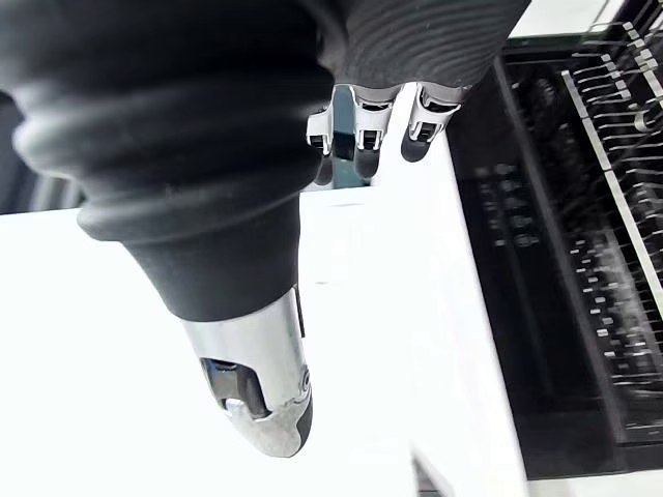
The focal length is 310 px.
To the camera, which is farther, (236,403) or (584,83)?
(584,83)

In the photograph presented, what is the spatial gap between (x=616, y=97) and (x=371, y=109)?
0.48 metres

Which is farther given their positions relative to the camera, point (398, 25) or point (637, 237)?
point (637, 237)

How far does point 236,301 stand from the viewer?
0.06m

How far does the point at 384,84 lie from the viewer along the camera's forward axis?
0.289ft

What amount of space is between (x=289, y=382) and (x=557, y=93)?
561 millimetres

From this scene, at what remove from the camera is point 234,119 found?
4.6 centimetres

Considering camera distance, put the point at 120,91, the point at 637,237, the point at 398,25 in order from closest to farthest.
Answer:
1. the point at 120,91
2. the point at 398,25
3. the point at 637,237

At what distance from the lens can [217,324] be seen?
6.3 centimetres

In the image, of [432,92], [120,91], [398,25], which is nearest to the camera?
[120,91]

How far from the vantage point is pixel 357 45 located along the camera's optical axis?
69 mm

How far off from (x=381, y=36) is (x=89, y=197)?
66 millimetres

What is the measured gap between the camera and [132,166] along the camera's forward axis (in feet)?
0.15

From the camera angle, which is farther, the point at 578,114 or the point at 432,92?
the point at 578,114

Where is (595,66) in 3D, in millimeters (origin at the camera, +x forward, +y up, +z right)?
(434, 275, 385)

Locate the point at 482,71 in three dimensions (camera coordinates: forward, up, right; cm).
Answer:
(9.0, 5.5, 4.6)

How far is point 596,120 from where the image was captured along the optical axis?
410mm

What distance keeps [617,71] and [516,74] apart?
0.13 metres

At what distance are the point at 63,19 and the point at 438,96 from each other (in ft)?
0.39

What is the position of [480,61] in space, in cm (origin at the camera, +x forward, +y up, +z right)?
(8.5, 5.4, 4.3)

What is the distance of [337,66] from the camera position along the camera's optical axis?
6.6 centimetres

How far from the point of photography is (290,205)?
6.1 cm

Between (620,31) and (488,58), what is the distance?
55.0 centimetres
